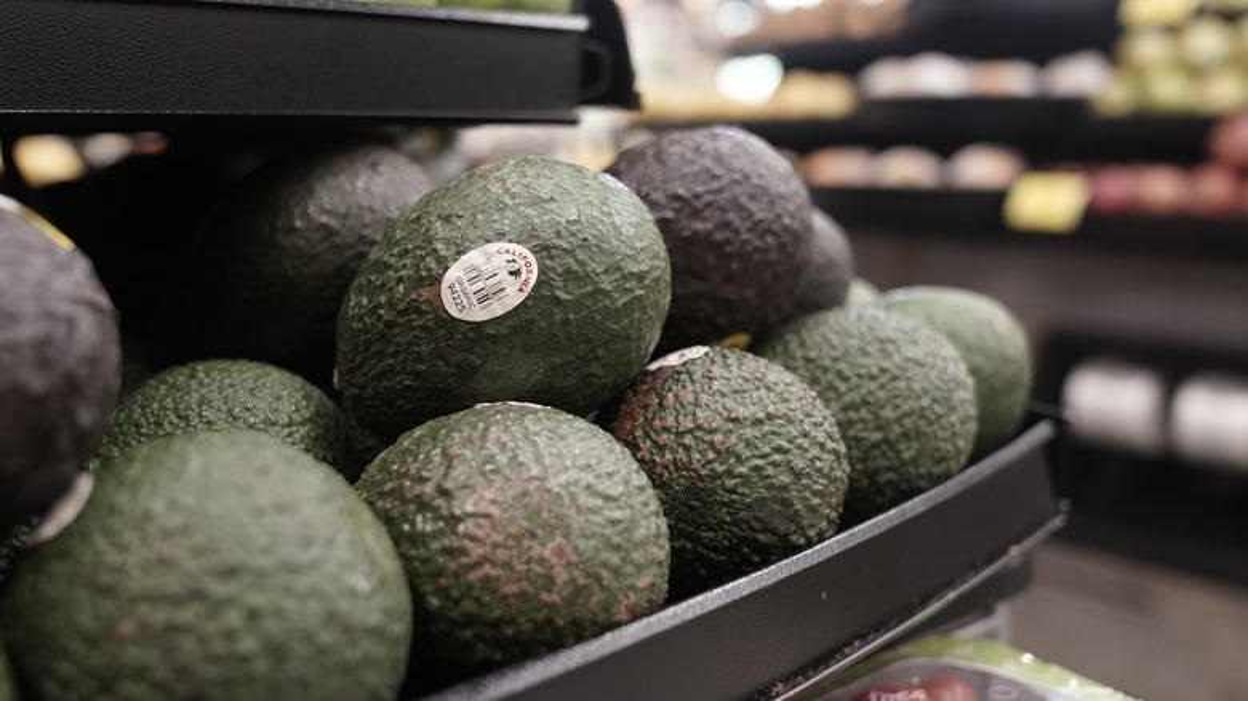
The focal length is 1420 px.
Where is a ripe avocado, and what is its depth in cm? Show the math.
Pixel: (527, 274)
Endpoints: (338, 364), (658, 232)
Span in the image = sqrt((658 - 338)^2 + (364 - 232)^2) = 346 px
True span ≈ 9.0 cm
Distance = focal length * true span / span in the image = 1420 * 9.0 / 346 = 36.9 cm
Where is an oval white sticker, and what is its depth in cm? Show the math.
Pixel: (488, 282)
Endpoints: (442, 304), (536, 258)
Span in the image = sqrt((536 - 442)^2 + (304 - 258)^2) = 105 px
True span ≈ 2.7 cm
Distance = focal length * true span / span in the image = 1420 * 2.7 / 105 = 36.5 cm
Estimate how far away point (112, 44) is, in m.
0.36
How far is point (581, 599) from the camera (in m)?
0.34
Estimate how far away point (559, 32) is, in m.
0.41
